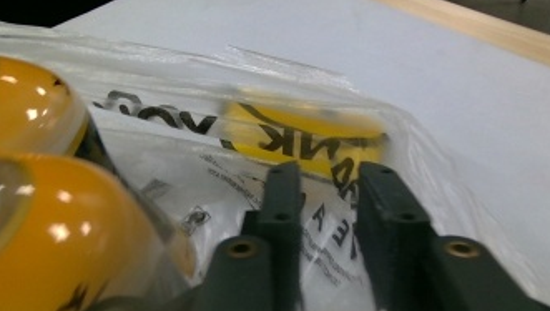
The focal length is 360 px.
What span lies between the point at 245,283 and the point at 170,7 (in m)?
0.442

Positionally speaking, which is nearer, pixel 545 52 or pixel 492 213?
pixel 492 213

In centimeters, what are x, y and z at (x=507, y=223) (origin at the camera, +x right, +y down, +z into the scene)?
(12.9, 3.8, 19.1)

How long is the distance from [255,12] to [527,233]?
32.7 centimetres

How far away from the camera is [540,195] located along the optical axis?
198mm

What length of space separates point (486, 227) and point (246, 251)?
0.568 ft

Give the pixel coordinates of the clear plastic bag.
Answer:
(294, 148)

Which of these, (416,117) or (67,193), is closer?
(67,193)

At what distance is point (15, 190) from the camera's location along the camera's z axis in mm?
76

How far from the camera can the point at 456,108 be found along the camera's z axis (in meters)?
0.252

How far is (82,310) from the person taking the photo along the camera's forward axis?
0.059m

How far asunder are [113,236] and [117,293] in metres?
0.013

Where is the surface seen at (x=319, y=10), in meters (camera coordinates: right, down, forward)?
(0.046, -0.148, 0.372)

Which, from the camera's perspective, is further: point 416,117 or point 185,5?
point 185,5

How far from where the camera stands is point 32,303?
0.067 m

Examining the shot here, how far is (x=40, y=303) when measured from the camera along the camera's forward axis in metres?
0.065

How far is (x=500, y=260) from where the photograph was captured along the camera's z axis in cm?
17.9

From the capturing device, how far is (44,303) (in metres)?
0.063
